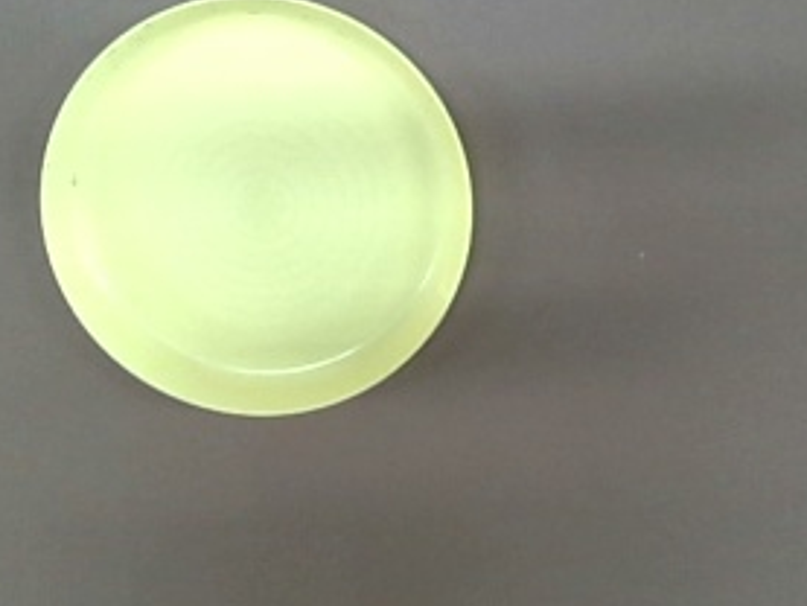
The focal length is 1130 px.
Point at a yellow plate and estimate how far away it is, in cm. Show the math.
Location: (254, 196)
Edge pixels: (42, 205), (470, 205)
Span in pixels = 470 - 42 = 428 px
Real span ≈ 18.6 cm
Distance = focal length * real span / span in pixels = 1130 * 18.6 / 428 = 49.1 cm
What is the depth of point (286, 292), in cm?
50.5
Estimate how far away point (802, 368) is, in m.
0.518
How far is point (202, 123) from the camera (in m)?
0.488
